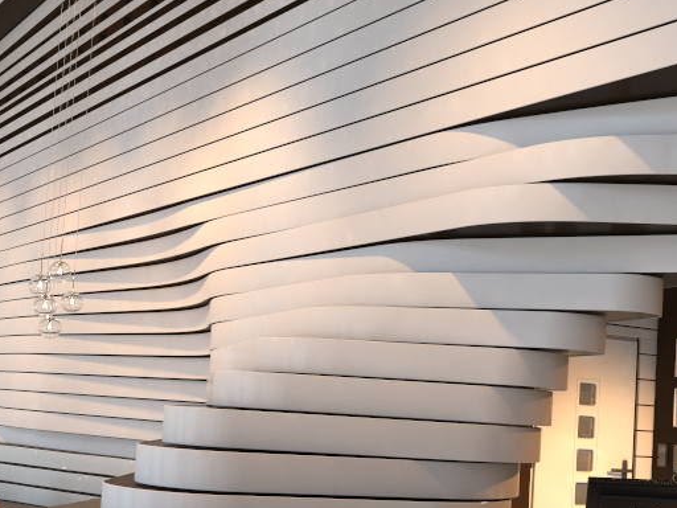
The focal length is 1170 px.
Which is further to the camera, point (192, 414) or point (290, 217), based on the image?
point (290, 217)

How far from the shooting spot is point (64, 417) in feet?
34.9

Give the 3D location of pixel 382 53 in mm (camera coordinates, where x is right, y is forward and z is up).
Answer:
(239, 6401, 1081)

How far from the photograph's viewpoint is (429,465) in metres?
5.30

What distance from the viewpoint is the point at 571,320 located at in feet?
17.7

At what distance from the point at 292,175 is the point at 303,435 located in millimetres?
2339

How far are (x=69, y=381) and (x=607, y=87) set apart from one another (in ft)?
22.7

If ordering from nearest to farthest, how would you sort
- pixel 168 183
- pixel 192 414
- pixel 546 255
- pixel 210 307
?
pixel 192 414 < pixel 546 255 < pixel 210 307 < pixel 168 183

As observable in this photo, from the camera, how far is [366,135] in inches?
254

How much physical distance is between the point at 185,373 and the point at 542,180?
4847mm

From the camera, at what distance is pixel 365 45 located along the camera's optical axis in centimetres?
656

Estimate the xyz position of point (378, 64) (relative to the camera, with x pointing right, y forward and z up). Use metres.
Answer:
(0.22, 6.42, 1.03)

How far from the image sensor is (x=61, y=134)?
10.9 meters

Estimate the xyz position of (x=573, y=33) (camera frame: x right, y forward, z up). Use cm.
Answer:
(102, 513, 95)

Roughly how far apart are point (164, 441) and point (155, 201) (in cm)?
383

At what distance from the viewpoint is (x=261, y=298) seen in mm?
7049

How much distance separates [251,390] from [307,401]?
0.27 m

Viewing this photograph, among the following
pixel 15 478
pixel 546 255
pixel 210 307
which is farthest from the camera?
pixel 15 478

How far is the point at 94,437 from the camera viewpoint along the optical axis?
10.5 meters

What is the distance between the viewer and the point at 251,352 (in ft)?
19.6

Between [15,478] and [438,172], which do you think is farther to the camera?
[15,478]

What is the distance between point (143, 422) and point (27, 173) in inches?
126

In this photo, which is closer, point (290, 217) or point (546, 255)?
point (546, 255)
